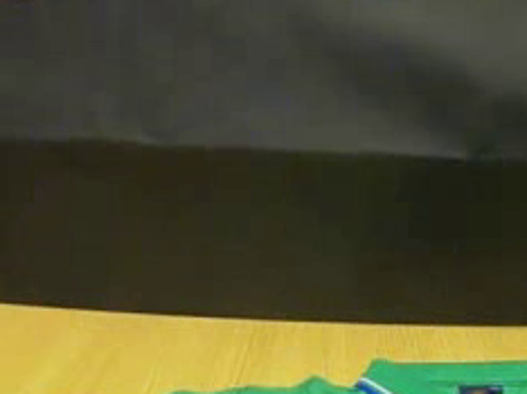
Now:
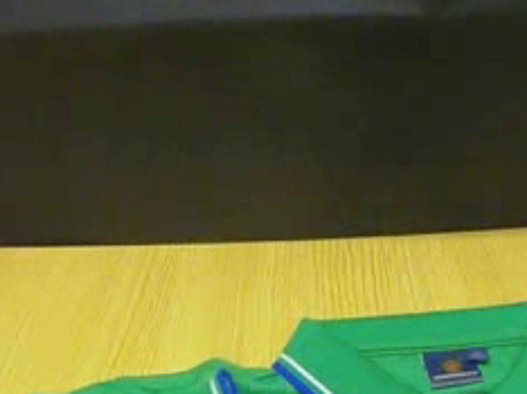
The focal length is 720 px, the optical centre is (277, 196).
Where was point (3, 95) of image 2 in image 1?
[169, 191]
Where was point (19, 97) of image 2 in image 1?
[181, 194]
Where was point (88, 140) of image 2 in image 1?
[226, 230]
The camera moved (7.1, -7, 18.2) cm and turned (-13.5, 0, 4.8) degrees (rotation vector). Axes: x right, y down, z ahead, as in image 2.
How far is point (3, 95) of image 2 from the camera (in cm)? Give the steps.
Same point in image 1: (169, 191)
Lens distortion: too large to triangulate
Depth ~ 42.4 cm
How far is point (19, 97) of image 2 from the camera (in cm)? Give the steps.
Same point in image 1: (181, 194)
Lens distortion: too large to triangulate
Depth ~ 42.5 cm
